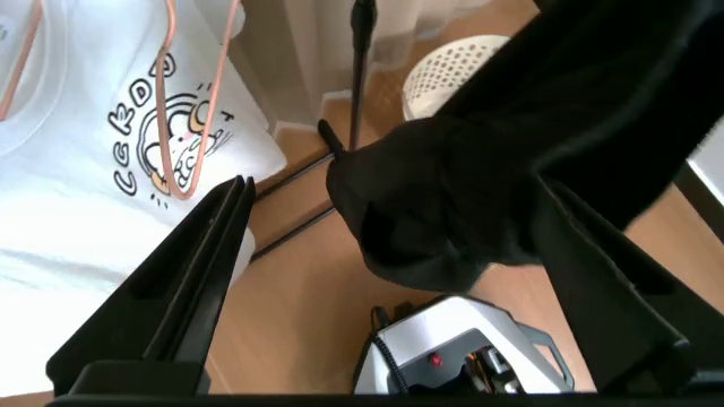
Okay, how far behind pixel (177,188) does pixel (343,330) sit?
A) 65.8 cm B) 301.0 cm C) 30.7 cm D) 140.7 cm
A
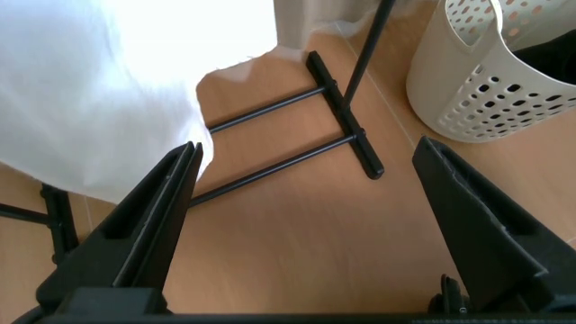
Okay, how far behind pixel (499,58) does pixel (52,207) sit?
A) 18.0 cm B) 28.7 cm
A
